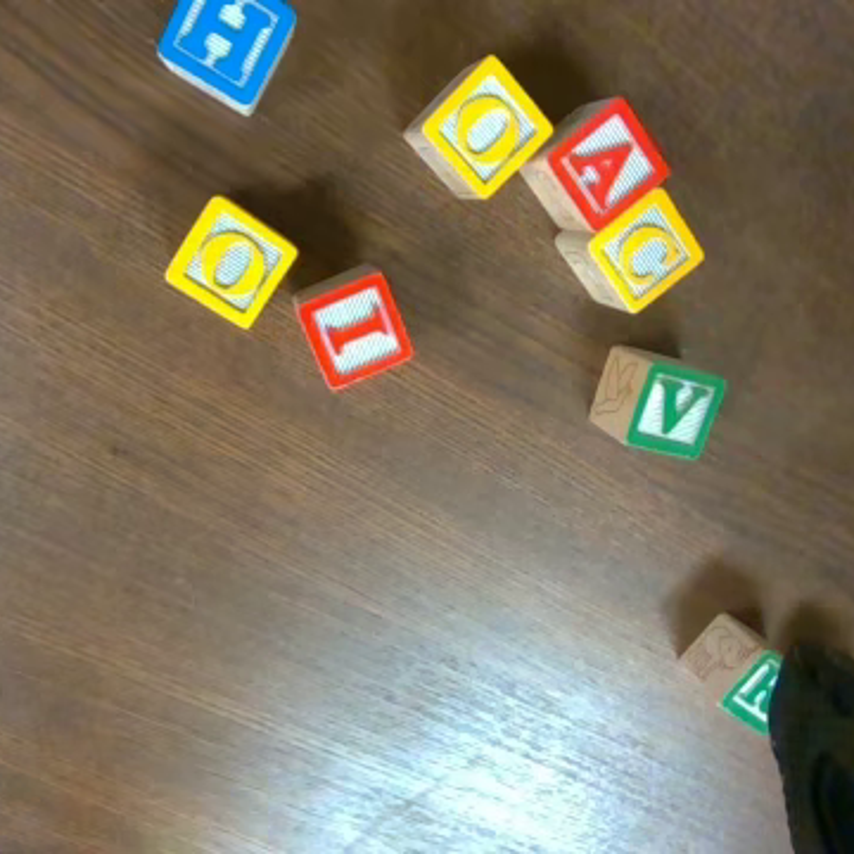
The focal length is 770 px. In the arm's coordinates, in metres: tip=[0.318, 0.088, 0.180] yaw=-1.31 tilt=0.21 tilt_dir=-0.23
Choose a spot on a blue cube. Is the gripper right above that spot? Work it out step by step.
Blue cube: at (226, 39)
Spot straight below the gripper: (290, 382)
Gap right in the image ≈ -0.018 m
Gap up in the image ≈ 0.106 m
Image right, in the arm's axes = (cos(yaw), sin(yaw)) = (cos(-1.31), sin(-1.31)) = (0.258, -0.966)
Image up, in the arm's axes = (-sin(yaw), cos(yaw)) = (0.966, 0.258)
Move = gap right * image right + gap up * image up = -0.018 * (0.258, -0.966) + 0.106 * (0.966, 0.258) = (0.098, 0.045) m
New position = tip + move = (0.318, 0.088) + (0.098, 0.045) = (0.416, 0.133) m
Distance to move = sqrt(0.098^2 + 0.045^2) = 0.108 m
Lined up (within 0.02 m)? 0.108 >= 0.02, so no
